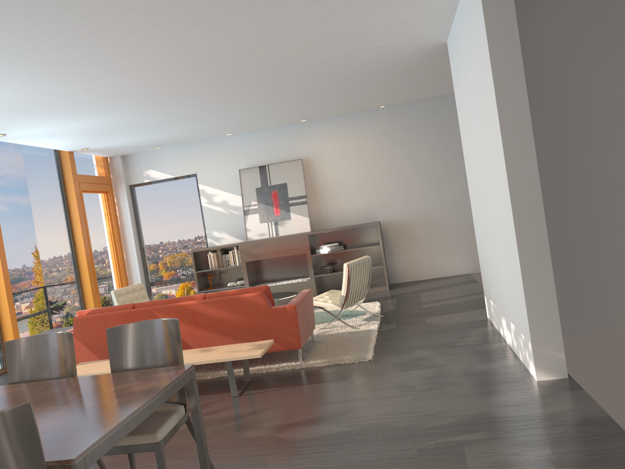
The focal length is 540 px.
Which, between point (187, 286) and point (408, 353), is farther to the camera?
point (187, 286)

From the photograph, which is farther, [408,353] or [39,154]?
[39,154]

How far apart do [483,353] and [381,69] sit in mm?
3822

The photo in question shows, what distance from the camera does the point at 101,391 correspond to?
9.33 ft

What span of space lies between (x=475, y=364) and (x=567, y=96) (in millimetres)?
2499

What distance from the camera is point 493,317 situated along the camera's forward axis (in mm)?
5713

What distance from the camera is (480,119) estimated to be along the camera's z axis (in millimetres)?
4676

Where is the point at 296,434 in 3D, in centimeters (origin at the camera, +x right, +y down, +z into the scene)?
(-11, 139, 368)

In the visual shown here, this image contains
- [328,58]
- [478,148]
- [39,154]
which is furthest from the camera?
[39,154]

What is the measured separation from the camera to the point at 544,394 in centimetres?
371

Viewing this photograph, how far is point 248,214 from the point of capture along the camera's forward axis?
32.4 ft

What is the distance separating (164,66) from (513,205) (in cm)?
360

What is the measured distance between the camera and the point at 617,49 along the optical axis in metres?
4.73

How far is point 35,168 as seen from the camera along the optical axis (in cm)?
853

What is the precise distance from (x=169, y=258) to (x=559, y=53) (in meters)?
7.89

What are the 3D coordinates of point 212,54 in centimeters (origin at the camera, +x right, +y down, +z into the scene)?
(-97, -170, 525)

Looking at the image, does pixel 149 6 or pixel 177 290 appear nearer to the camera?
pixel 149 6

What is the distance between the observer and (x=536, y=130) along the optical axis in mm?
4866

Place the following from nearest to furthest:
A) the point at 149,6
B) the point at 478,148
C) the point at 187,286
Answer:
the point at 149,6 < the point at 478,148 < the point at 187,286

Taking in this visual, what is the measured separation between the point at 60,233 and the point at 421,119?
6433 mm

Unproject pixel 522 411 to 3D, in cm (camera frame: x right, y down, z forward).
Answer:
(135, 117, 349)

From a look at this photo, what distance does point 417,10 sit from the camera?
4.93 m

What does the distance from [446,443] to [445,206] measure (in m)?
6.79
